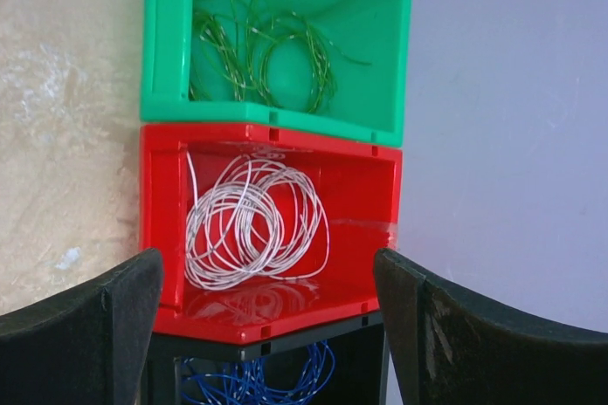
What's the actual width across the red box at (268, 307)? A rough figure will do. That'd be about 12 centimetres.
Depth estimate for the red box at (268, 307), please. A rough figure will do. 24 centimetres, roughly.
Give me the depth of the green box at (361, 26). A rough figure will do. The camera is 30 centimetres from the green box at (361, 26).
